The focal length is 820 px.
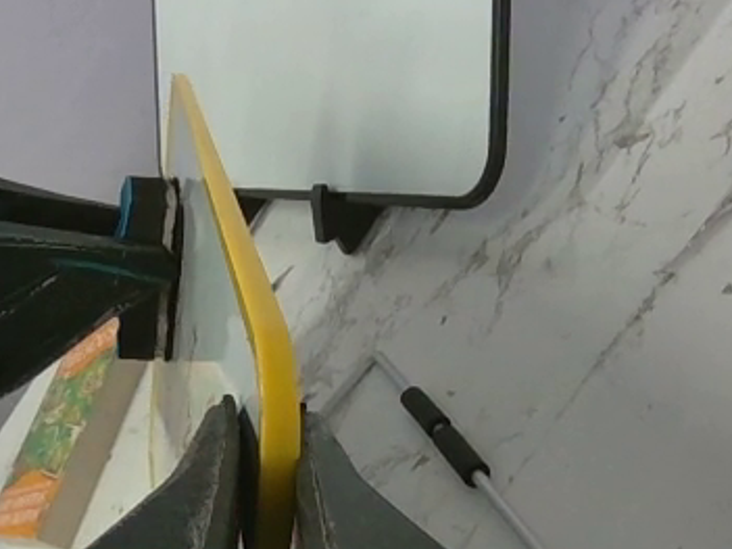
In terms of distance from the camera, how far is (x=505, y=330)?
0.324 metres

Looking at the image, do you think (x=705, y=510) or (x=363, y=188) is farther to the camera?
(x=363, y=188)

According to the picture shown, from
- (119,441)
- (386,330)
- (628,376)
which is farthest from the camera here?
(119,441)

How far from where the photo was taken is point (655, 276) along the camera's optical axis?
0.284 metres

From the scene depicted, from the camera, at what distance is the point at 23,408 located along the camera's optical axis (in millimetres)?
751

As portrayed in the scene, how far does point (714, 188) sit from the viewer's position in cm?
28.7

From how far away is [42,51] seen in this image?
30.14 inches

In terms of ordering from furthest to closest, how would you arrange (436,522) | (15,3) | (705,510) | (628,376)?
(15,3) → (436,522) → (628,376) → (705,510)

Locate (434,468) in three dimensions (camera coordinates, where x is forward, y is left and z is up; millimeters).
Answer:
(311, -26, -74)

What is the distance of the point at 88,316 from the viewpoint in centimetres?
27.6

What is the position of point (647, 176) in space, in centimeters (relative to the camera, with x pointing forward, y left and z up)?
(31.3, -10.3, 3.6)

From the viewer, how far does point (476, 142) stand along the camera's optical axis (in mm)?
331

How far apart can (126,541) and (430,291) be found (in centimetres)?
29.6

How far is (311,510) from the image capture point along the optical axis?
95 mm

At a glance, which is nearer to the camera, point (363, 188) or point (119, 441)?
point (363, 188)

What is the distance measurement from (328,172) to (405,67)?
8.3cm

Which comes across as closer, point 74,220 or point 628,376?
point 628,376

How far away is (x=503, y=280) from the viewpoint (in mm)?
341

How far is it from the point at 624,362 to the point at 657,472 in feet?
0.138

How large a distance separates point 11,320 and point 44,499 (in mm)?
308

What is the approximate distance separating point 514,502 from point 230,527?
20.5 centimetres

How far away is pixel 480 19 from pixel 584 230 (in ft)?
0.297

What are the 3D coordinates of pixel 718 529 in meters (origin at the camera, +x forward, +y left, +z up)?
(0.223, -0.093, -0.068)
